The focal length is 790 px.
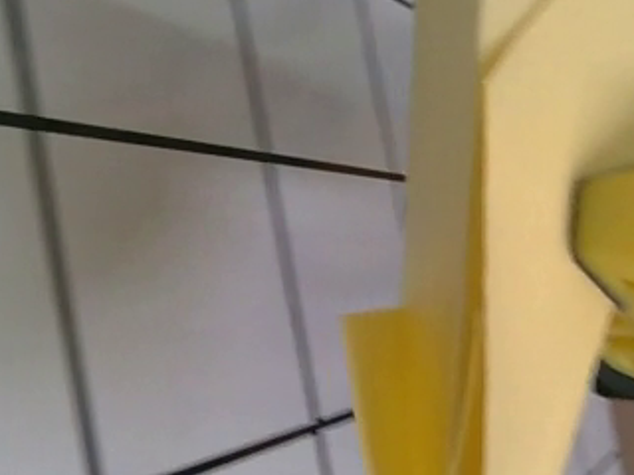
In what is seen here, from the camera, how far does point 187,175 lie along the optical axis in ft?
0.838

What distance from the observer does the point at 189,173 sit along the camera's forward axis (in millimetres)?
257

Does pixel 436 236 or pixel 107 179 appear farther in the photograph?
pixel 107 179

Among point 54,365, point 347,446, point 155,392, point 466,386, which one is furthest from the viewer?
point 347,446

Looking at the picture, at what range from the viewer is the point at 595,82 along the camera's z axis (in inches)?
5.65

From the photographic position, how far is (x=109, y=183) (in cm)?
22.7

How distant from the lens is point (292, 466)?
26.4 cm

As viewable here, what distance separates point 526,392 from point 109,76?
0.162m

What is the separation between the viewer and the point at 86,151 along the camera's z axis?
0.733ft

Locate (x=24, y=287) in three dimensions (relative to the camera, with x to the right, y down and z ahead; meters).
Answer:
(-0.072, 0.013, 0.196)

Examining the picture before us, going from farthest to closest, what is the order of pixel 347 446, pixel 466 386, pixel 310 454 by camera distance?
pixel 347 446 > pixel 310 454 > pixel 466 386

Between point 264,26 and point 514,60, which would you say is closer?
point 514,60

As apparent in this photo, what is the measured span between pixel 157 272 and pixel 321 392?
8.6 cm

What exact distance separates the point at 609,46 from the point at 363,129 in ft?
0.722

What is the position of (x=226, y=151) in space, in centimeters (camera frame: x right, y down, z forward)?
(-3.1, -2.9, 27.5)

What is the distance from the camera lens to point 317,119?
331 millimetres

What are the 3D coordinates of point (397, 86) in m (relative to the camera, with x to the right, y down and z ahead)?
(0.041, -0.076, 0.403)

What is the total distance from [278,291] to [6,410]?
0.116 m

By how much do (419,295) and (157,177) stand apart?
126 millimetres

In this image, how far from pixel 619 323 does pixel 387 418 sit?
0.185 ft

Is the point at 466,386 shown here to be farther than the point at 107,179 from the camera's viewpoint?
No

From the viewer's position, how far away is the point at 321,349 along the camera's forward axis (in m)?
0.294

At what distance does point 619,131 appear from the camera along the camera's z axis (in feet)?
0.488
